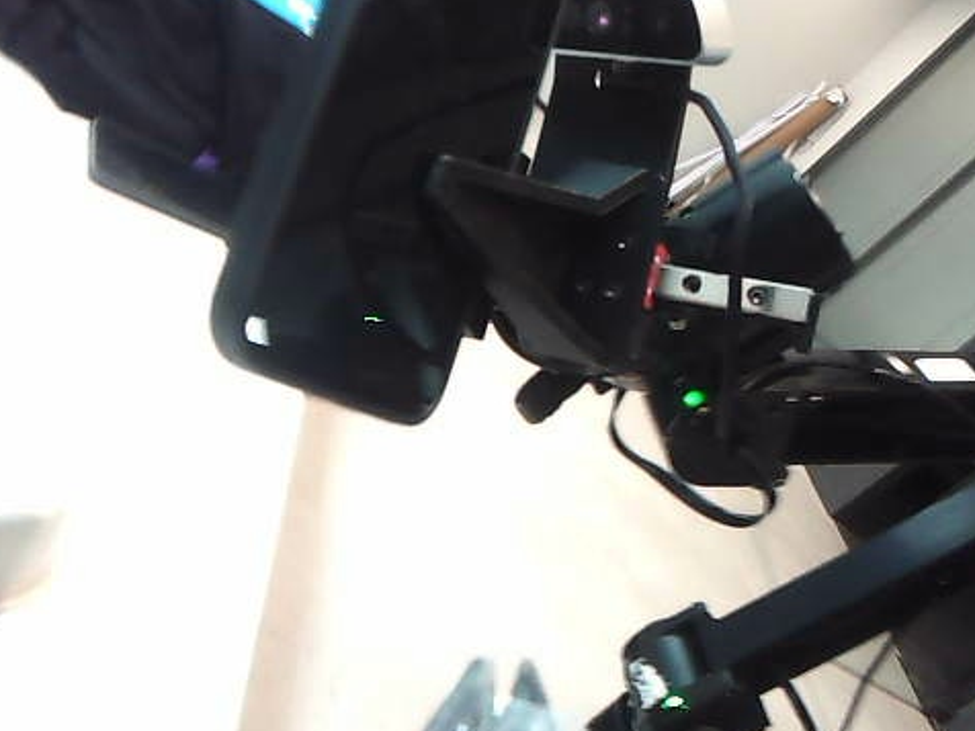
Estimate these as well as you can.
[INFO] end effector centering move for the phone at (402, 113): Left 37 millimetres, up 16 millimetres
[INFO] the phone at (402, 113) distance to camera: 220 millimetres
